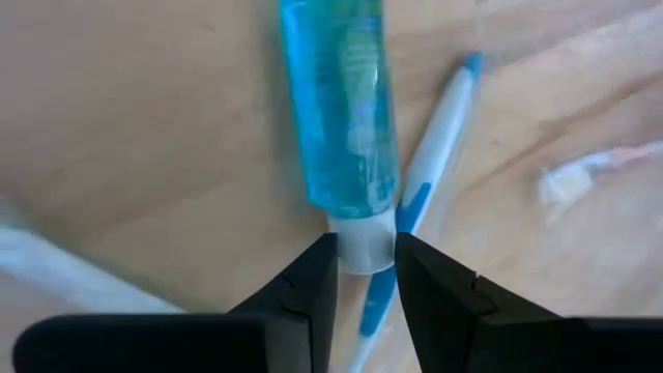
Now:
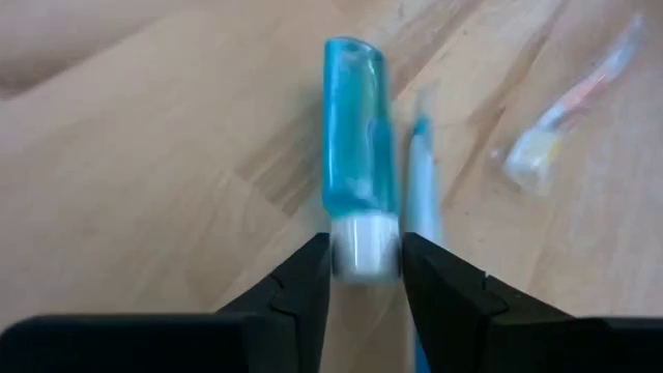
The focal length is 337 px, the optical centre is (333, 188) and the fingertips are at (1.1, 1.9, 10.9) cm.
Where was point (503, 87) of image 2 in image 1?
[583, 112]
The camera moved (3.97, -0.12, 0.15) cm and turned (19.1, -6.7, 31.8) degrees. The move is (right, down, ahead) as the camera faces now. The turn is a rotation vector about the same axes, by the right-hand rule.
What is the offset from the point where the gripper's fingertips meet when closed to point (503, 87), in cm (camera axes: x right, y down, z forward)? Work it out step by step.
In image 1: (583, 112)
Lens distortion: small
With the camera's turn undone = (583, 112) rotated by (-19.1, 6.7, -31.8) degrees = (573, 88)
Parallax in x = 573 − 503 = 70 px
Pixels from centre = 573 − 333 = 240 px
Depth = (focal length × move right − pixels from centre × move ahead) / parallax = (337 × 3.97 − 240 × 0.15) / 70 = (1337.89 − 36) / 70 = 1301.89 / 70 = 18.6 cm
Right of the camera = (x − centre x) × depth / focal length = (503 − 333) × 18.6 / 337 = 9.4 cm
Down from the camera = (y − centre y) × depth / focal length = (87 − 188) × 18.6 / 337 = -5.6 cm
From the fingertips = (right, down, depth) − fingertips = (9.4, -5.6, 18.6) − (1.1, 1.9, 10.9) = (8.3, -7.5, 7.7) cm
Is that point where the fingertips would close? no
